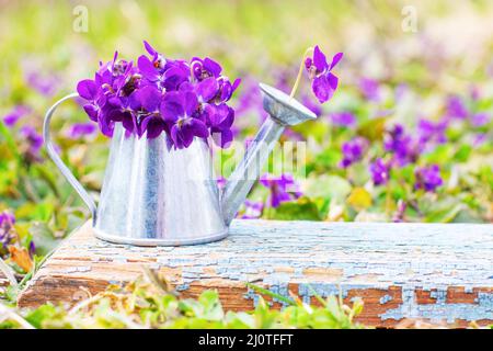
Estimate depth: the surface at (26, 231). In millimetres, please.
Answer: 696 millimetres.
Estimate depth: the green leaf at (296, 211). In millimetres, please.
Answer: 710 millimetres.
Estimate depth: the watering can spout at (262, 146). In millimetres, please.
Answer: 600 millimetres.
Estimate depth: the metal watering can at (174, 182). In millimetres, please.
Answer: 588 millimetres.
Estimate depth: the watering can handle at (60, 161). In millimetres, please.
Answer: 609 millimetres.
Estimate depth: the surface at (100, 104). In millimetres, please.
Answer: 576 millimetres.
